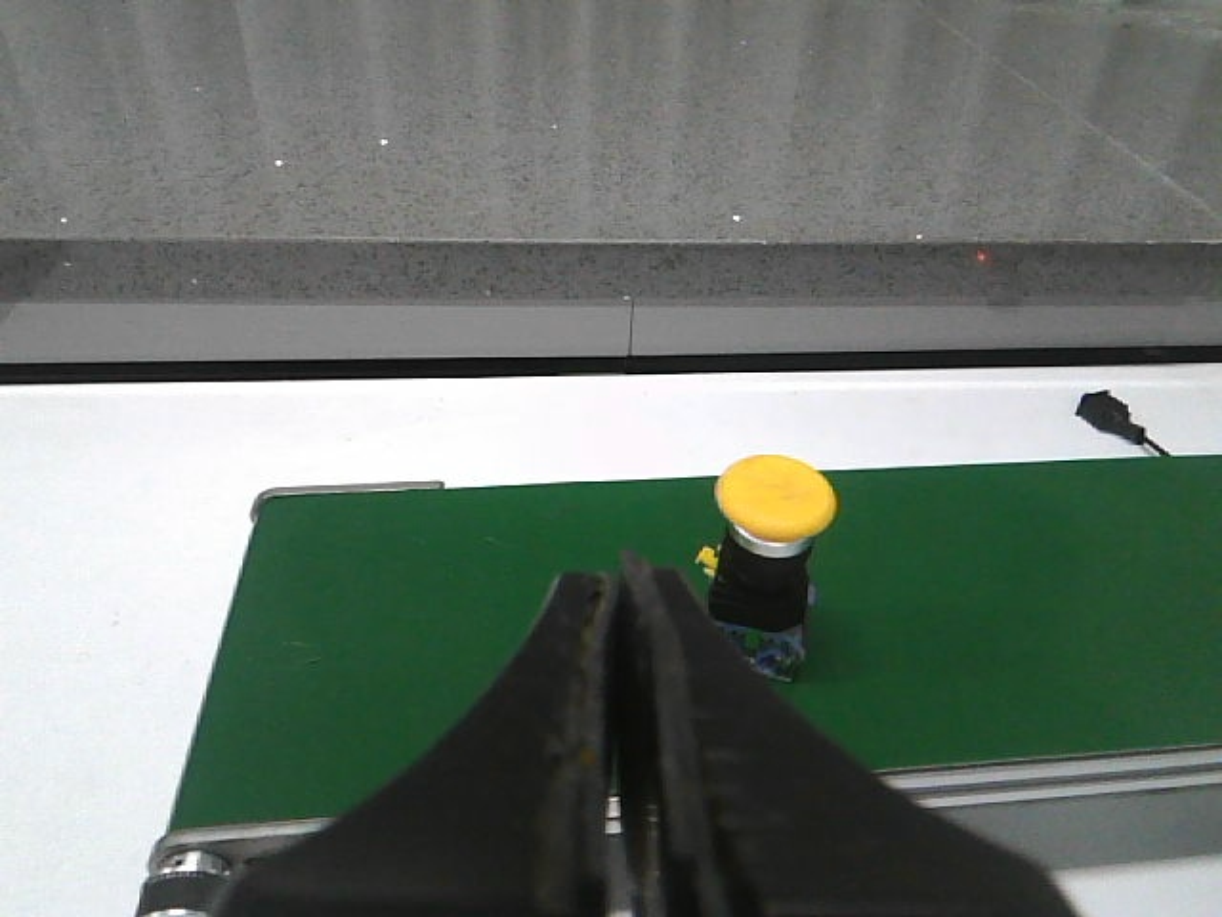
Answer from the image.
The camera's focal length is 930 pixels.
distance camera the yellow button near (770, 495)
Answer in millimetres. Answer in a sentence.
The estimated depth of the yellow button near (770, 495) from the camera is 299 mm.
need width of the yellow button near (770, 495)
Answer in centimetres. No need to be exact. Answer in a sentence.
The physical width of the yellow button near (770, 495) comes out to 4 cm.
